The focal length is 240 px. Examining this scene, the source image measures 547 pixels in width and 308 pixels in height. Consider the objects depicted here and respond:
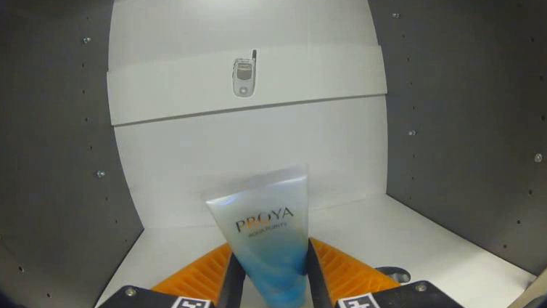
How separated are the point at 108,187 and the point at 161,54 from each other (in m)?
0.18

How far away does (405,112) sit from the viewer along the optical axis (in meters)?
0.26

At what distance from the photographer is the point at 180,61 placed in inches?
9.40

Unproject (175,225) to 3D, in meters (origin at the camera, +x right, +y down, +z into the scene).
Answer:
(-0.132, 0.112, 0.289)

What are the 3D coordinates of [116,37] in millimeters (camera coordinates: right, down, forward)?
(-200, -163, 216)

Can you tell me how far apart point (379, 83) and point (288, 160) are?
0.17m

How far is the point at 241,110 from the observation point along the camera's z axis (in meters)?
0.26

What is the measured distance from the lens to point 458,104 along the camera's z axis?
0.17 meters

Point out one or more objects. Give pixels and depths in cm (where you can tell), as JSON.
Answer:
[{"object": "dark round fitting", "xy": [392, 274]}, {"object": "white cabinet floor", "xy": [432, 260], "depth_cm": 16.7}, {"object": "blue-and-clear tube", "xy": [269, 245]}, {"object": "flip phone", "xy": [244, 75], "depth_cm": 25.5}]

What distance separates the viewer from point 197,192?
28.1 centimetres

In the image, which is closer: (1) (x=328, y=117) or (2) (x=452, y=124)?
(2) (x=452, y=124)

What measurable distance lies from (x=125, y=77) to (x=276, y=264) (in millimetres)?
272

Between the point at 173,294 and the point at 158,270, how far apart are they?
15.6 cm

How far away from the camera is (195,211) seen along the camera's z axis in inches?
11.32

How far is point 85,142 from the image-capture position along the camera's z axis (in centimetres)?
18.3

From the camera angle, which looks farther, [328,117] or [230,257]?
[328,117]

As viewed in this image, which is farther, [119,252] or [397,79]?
[397,79]

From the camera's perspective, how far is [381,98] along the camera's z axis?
288 mm
